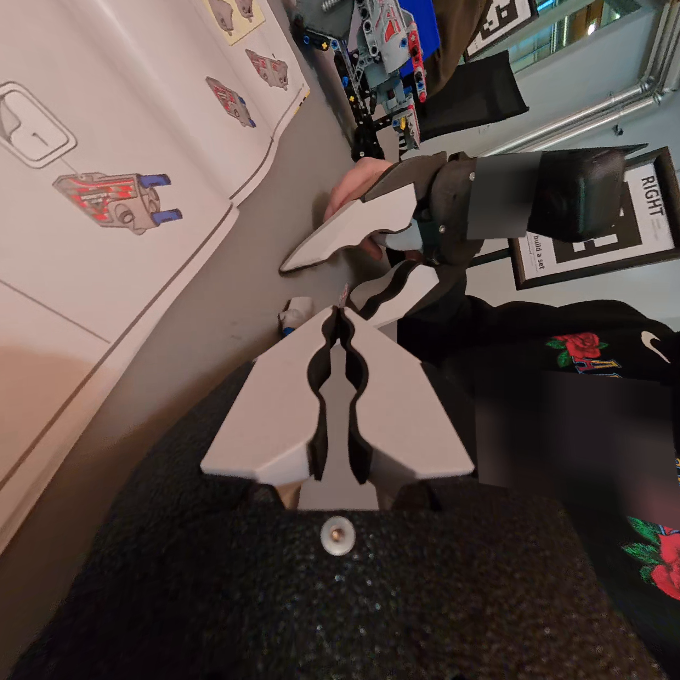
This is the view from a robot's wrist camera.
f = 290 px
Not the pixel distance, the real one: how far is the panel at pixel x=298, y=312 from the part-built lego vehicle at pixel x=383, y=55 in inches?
10.0 inches
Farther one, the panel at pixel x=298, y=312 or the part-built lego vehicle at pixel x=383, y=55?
The part-built lego vehicle
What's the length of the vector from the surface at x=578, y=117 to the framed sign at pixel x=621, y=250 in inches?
145.0 inches
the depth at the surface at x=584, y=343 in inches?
13.5 inches
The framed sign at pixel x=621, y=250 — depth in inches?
25.0 inches
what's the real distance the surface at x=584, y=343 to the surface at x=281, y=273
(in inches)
14.5 inches
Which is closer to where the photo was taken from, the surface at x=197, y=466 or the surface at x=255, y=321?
The surface at x=197, y=466
